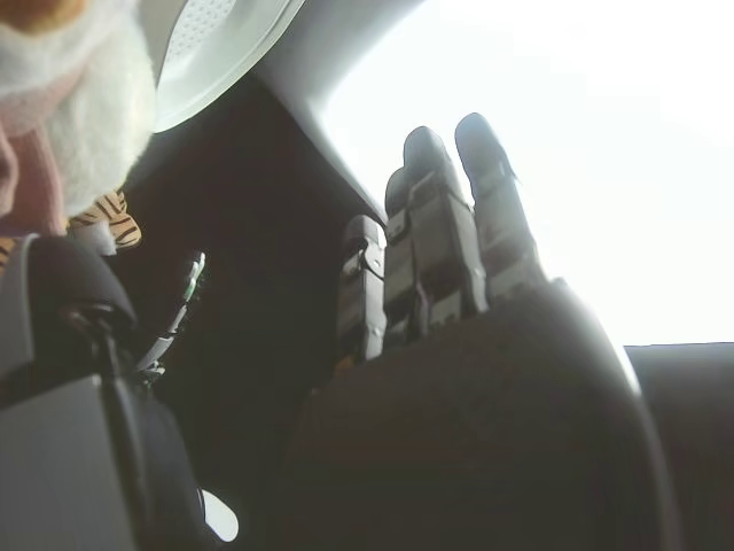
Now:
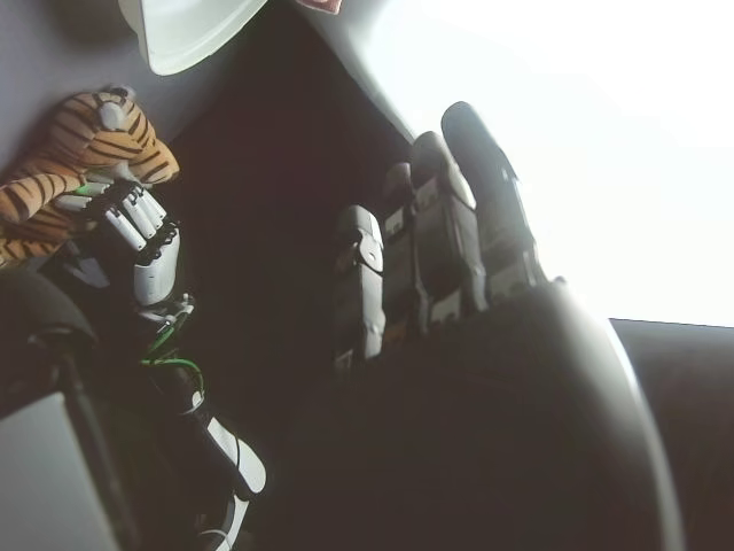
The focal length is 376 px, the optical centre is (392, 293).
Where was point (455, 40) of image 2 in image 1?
[401, 116]
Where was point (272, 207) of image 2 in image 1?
[228, 253]
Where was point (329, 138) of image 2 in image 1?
[286, 191]
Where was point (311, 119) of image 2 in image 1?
[269, 174]
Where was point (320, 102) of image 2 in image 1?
[278, 159]
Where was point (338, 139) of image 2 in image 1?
[295, 192]
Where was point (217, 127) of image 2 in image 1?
[175, 178]
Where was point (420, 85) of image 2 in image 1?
[371, 149]
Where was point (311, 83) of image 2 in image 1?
[270, 142]
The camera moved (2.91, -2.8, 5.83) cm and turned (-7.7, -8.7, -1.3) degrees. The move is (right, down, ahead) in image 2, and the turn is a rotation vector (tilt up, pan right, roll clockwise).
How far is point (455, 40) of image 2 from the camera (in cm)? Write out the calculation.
Match in image 1: (401, 116)
Lens distortion: small
Corrected for the turn = (401, 116) rotated by (7.7, 8.7, 1.3) degrees = (467, 47)
Parallax in x = 467 − 455 = 12 px
Pixels from centre = 467 − 392 = 75 px
Depth = (focal length × move right − pixels from centre × move ahead) ÷ parallax = (376 × 2.91 − 75 × 5.83) ÷ 12 = (1094.16 − 437.25) ÷ 12 = 656.91 ÷ 12 = 54.7 cm
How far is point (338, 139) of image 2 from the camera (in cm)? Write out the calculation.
Match in image 1: (295, 192)
Lens distortion: small
Corrected for the turn = (295, 192) rotated by (7.7, 8.7, 1.3) degrees = (354, 137)
Parallax in x = 354 − 338 = 16 px
Pixels from centre = 354 − 392 = -38 px
Depth = (focal length × move right − pixels from centre × move ahead) ÷ parallax = (376 × 2.91 − (-38) × 5.83) ÷ 16 = (1094.16 − (-221.54)) ÷ 16 = 1315.7 ÷ 16 = 82.2 cm
